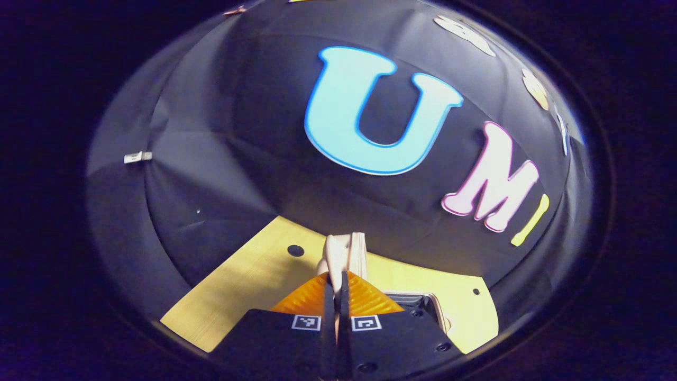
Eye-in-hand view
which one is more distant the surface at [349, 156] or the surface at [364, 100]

surface at [349, 156]

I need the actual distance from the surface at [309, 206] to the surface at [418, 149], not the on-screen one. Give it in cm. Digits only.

32.6

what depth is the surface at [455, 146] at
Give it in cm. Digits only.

27.8

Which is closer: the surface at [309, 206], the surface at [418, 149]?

surface at [418, 149]

